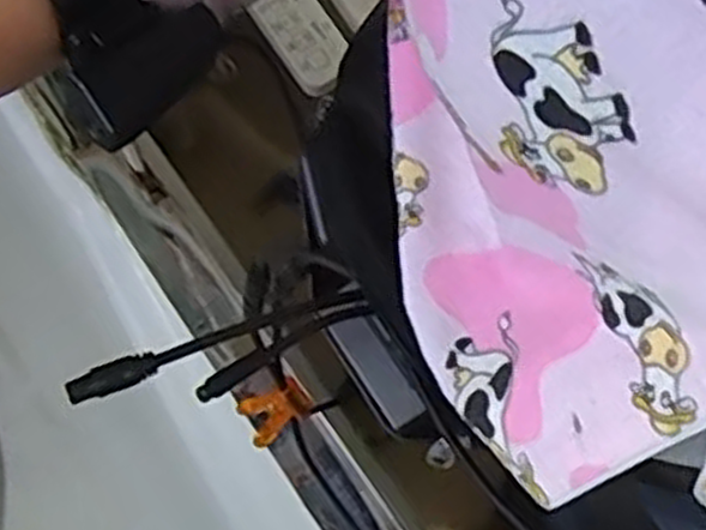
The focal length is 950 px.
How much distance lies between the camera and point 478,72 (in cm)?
25.3

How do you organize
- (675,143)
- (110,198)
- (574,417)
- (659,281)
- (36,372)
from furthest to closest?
1. (36,372)
2. (110,198)
3. (574,417)
4. (659,281)
5. (675,143)

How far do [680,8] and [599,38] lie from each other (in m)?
0.02

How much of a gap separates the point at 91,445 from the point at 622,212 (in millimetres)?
1070

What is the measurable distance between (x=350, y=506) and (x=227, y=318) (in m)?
0.20

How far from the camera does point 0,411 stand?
1.17m

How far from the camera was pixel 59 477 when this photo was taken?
118.3 cm

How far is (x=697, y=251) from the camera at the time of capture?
0.25 m

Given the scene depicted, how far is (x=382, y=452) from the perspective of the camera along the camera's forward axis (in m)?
1.36

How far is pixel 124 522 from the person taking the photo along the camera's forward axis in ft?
3.91

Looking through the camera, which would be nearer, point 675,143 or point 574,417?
point 675,143

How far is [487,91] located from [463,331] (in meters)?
0.13

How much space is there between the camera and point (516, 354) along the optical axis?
341 mm

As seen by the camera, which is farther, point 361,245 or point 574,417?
point 361,245

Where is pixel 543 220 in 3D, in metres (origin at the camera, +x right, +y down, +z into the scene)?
(0.057, -0.014, 0.290)

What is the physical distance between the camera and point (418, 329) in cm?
36.3

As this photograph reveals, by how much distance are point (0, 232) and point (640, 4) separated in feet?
3.65

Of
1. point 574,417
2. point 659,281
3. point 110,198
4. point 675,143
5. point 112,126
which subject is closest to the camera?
point 675,143

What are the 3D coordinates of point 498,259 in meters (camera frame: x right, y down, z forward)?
(0.054, -0.002, 0.362)

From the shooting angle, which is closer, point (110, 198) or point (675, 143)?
point (675, 143)

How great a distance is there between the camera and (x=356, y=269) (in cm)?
39.6

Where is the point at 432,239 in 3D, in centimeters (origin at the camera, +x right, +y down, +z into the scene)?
(3.0, -1.0, 36.4)

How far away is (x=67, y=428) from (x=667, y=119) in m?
1.10
